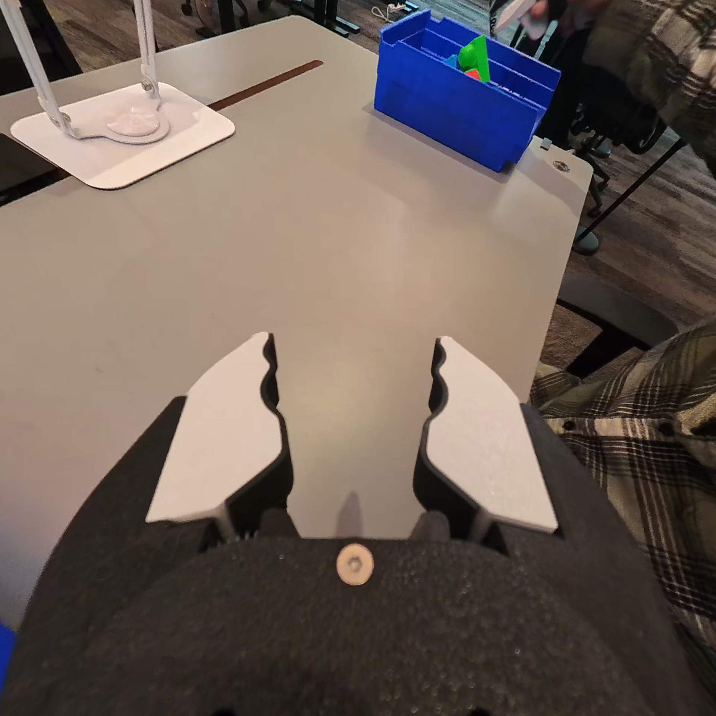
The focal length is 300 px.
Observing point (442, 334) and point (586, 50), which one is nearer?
point (442, 334)

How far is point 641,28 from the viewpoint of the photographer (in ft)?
1.284

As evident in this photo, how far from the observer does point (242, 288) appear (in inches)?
12.81

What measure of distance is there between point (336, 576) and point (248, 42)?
87.1 cm

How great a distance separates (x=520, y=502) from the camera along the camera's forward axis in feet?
0.208

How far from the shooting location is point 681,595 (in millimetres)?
229

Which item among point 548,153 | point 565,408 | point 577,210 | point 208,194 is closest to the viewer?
point 208,194

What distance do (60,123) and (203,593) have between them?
21.49 inches

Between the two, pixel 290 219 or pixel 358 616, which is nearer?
pixel 358 616

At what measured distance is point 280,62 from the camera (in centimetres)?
57.7

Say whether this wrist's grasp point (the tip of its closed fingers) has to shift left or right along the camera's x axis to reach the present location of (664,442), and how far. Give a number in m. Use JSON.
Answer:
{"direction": "right", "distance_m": 0.291}

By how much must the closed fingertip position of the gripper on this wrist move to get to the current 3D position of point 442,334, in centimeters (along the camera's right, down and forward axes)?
(9.8, -1.8, 20.5)

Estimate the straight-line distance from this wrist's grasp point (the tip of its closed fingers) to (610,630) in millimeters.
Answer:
117

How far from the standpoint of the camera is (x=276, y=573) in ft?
0.157

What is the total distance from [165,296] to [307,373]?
0.164m

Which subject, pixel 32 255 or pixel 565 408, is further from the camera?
pixel 565 408

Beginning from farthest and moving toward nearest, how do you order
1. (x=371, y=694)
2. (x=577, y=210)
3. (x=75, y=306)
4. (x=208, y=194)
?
(x=577, y=210)
(x=208, y=194)
(x=75, y=306)
(x=371, y=694)

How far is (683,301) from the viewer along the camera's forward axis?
1708mm

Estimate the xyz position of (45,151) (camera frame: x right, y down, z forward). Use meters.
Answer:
(-0.369, -0.244, 0.355)

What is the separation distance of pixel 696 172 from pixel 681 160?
0.176 meters

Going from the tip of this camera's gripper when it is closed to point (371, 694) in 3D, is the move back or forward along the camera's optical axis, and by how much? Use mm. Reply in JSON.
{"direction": "back", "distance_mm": 106}

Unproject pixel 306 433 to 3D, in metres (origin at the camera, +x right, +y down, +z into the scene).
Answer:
(-0.046, 0.068, 0.268)

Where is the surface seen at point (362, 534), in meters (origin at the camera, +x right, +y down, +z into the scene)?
(0.004, 0.141, 0.240)

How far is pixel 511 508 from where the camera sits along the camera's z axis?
0.062 meters

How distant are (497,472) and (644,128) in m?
2.357

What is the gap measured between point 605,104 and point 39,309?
227.9cm

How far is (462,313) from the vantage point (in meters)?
0.369
